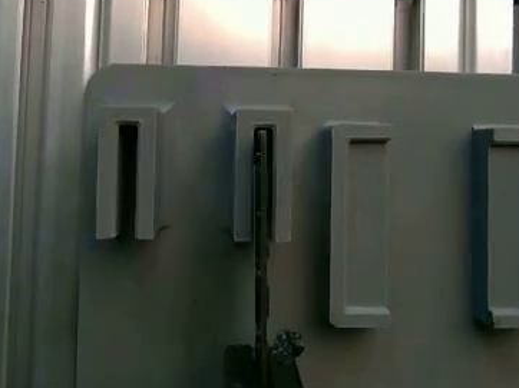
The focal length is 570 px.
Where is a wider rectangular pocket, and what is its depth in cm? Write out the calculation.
Position in the image: (359, 224)
Edges: (359, 327), (361, 123)
Size in pixels = √((361 − 359)² + (327 − 123)²) = 204 px
Physical size ≈ 5.8 cm
Depth = focal length × physical size / size in pixels = 570 × 5.8 / 204 = 16.2 cm
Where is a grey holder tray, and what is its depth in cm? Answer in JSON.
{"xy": [192, 347], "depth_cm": 17.0}
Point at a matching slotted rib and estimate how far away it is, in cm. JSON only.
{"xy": [129, 181], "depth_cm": 16.0}
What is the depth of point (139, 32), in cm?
17.9
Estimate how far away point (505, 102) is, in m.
0.175
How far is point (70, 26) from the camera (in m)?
0.178
